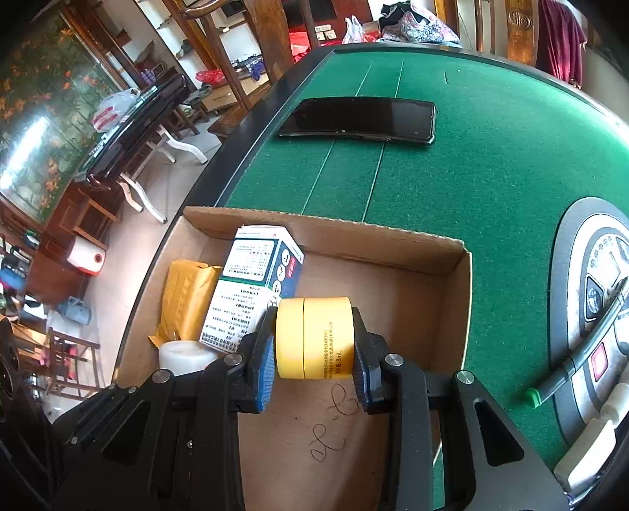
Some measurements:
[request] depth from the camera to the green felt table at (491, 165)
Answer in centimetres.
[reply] 14.8 centimetres
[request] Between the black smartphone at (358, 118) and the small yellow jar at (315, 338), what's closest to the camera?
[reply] the small yellow jar
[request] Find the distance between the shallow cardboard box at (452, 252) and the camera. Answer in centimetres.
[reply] 10.2 centimetres
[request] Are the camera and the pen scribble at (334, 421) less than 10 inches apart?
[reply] yes
